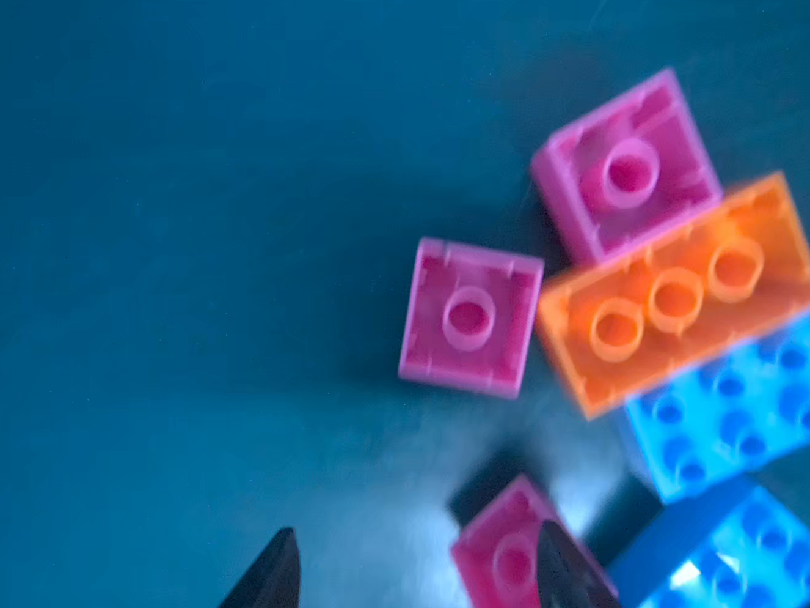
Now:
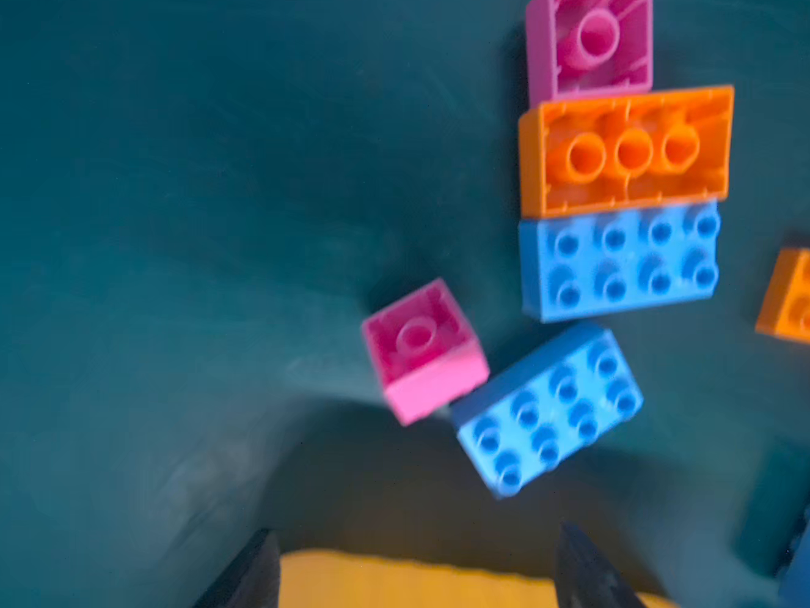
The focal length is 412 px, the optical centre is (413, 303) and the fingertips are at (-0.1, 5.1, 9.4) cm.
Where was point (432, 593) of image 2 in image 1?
out of view
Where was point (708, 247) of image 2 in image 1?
out of view
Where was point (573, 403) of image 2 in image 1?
[741, 594]
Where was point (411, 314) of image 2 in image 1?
[500, 531]
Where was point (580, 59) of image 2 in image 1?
[618, 200]
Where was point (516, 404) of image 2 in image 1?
out of view
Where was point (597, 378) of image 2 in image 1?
[763, 555]
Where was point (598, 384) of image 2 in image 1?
[768, 562]
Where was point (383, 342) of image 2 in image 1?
[477, 574]
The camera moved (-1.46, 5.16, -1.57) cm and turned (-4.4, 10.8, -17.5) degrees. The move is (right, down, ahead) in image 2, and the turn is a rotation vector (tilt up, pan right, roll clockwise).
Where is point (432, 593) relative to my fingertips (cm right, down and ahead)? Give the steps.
In image 1: out of view, so can't triangulate
Depth ≈ 16.3 cm
Right of the camera ≈ 0.7 cm
Down from the camera ≈ 10.6 cm
From the fingertips = (right, down, depth) − fingertips = (0.7, 10.6, 16.3) − (-0.1, 5.1, 9.4) = (0.8, 5.5, 6.9) cm
Between the fingers? no
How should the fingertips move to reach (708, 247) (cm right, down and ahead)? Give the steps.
In image 1: out of view, so can't triangulate
Depth ≈ 14.2 cm
Right of the camera = (x − centre x) × depth / focal length = (708 − 413) × 14.2 / 412 = 10.2 cm
Down from the camera = (y − centre y) × depth / focal length = (247 − 303) × 14.2 / 412 = -1.9 cm
From the fingertips = (right, down, depth) − fingertips = (10.2, -1.9, 14.2) − (-0.1, 5.1, 9.4) = (10.3, -7.0, 4.8) cm
Between the fingers? no
